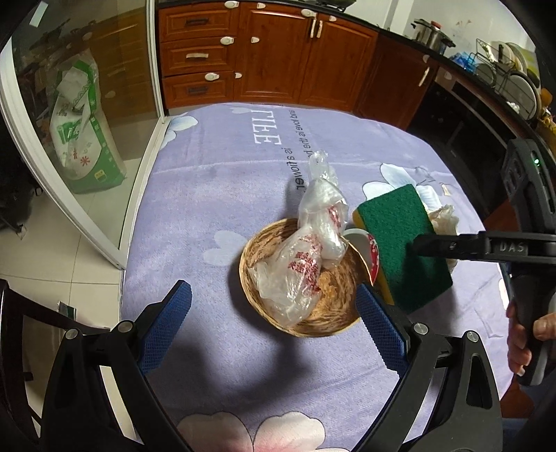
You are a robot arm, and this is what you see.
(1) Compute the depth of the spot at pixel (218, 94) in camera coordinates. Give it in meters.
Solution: 1.066 meters.
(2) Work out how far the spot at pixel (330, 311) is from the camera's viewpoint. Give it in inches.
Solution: 6.2 inches.
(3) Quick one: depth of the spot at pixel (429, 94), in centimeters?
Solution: 63.9 centimeters.
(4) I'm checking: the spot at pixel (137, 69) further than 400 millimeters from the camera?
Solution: Yes.
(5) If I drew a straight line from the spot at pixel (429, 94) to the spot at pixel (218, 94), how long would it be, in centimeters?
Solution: 114.0 centimeters.
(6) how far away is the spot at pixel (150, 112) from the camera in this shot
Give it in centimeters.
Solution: 101.0 centimeters.
